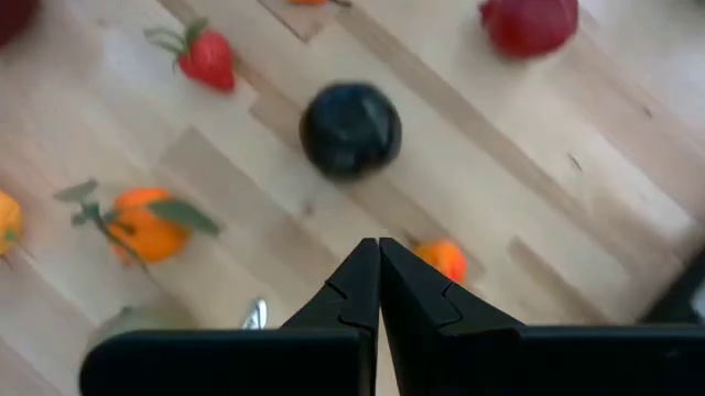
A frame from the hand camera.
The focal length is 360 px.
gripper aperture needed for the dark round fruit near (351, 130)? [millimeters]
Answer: 53 mm
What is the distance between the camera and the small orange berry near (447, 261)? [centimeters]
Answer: 20.8 cm
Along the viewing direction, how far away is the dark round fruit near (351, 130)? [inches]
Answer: 7.2 in
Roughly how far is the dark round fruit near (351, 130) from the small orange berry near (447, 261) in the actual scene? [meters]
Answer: 0.094 m
